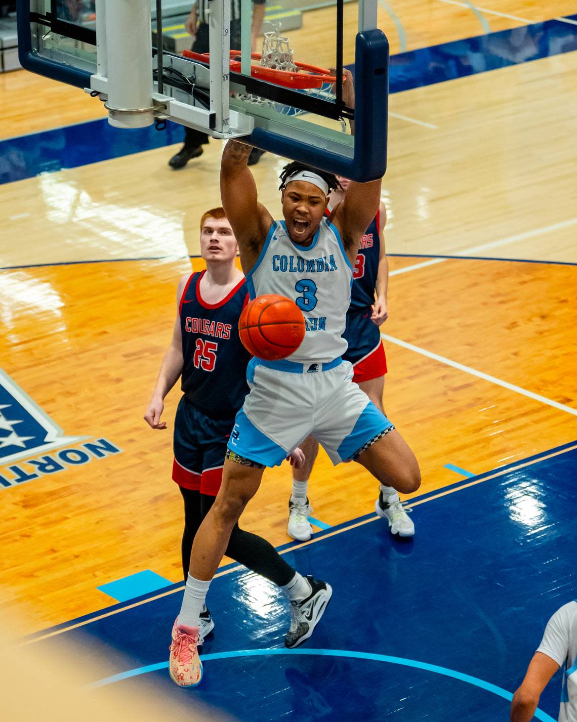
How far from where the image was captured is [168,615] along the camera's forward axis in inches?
459

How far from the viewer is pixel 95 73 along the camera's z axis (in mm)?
10696

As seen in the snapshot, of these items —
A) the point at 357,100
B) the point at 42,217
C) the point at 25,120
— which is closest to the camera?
the point at 357,100

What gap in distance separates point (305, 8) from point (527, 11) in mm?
26113

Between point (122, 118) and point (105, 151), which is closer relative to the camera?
point (122, 118)

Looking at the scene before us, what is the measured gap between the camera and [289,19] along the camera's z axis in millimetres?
9192

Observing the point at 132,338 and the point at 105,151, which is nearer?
the point at 132,338

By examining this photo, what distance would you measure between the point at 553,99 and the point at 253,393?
59.0ft

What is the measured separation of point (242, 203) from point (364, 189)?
534 millimetres

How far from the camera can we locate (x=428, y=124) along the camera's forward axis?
1053 inches

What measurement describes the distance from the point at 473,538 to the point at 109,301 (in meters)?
6.53

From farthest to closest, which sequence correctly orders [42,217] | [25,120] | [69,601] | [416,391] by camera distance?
[25,120] > [42,217] > [416,391] > [69,601]

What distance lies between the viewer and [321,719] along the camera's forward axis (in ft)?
33.5

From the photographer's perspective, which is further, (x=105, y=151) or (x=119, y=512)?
(x=105, y=151)

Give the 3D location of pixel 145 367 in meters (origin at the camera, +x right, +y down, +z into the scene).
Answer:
(-1.01, 0.05, 16.57)

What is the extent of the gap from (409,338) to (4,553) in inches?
216

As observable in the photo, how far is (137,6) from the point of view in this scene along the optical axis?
10090 millimetres

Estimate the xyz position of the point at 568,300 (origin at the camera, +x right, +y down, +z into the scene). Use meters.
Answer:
(2.17, -0.47, 18.31)

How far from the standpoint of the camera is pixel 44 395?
15838mm

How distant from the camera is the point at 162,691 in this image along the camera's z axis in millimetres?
10576

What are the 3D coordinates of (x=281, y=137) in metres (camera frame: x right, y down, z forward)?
(-0.03, -0.91, 9.60)

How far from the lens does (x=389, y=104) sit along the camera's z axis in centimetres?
2834

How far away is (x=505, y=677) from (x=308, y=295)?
1.99 m
